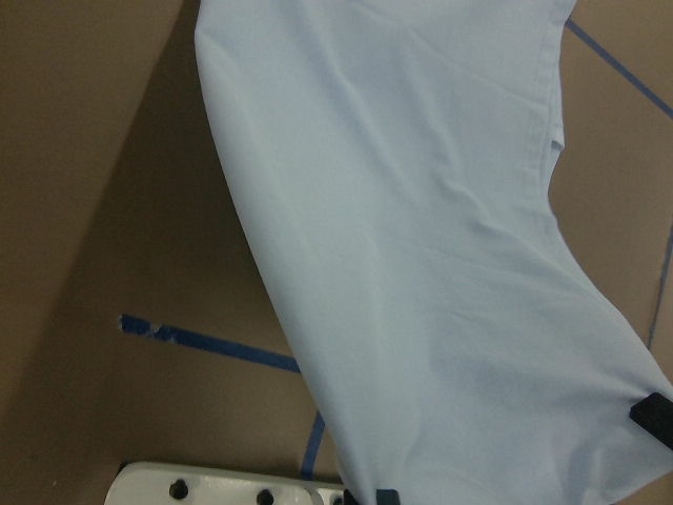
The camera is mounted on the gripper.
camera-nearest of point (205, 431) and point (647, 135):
point (205, 431)
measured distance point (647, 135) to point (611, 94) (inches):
3.0
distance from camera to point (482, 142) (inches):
16.7
